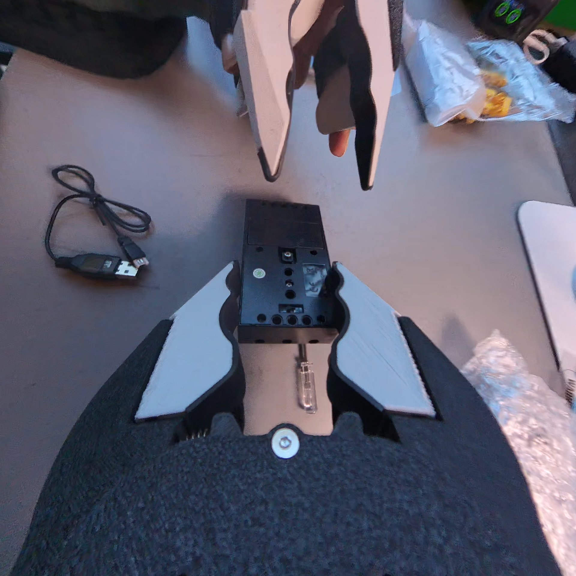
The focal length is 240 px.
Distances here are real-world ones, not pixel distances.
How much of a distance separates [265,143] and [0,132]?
215mm

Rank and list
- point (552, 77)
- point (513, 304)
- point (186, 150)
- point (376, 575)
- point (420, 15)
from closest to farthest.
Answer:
1. point (376, 575)
2. point (186, 150)
3. point (513, 304)
4. point (420, 15)
5. point (552, 77)

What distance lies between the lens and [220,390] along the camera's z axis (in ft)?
0.219

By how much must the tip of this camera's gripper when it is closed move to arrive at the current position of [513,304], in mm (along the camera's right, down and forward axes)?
(216, 31, 79)

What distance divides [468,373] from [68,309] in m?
0.286

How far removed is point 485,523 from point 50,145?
11.65 inches

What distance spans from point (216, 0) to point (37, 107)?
6.97 inches

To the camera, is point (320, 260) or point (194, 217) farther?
point (194, 217)

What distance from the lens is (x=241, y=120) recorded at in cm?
22.5

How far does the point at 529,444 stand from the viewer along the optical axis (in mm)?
153

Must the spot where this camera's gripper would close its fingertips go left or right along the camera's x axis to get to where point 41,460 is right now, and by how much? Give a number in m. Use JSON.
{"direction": "left", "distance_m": 0.138}

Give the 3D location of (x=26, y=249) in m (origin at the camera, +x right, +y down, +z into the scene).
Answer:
(-0.175, -0.026, 0.162)

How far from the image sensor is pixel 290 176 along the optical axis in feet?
0.722

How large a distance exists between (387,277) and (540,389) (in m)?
0.129

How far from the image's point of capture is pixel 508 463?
0.171 ft

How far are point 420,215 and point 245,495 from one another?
0.263m

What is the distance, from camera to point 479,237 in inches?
9.69

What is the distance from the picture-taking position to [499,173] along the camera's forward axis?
0.913 feet

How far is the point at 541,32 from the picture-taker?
0.363m

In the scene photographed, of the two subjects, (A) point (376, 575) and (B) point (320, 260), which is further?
(B) point (320, 260)

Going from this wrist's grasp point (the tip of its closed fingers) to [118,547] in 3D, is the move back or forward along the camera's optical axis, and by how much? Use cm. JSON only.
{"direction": "back", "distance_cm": 11.4}

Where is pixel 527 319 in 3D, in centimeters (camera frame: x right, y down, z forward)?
(22.7, 3.0, 23.0)

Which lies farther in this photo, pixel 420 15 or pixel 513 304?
pixel 420 15

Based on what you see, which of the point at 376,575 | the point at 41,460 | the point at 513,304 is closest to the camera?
the point at 376,575

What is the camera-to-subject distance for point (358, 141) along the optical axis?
147mm

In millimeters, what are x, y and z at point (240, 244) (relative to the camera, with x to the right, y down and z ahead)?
(-38, -34, 193)

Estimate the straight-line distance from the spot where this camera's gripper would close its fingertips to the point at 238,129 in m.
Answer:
0.155
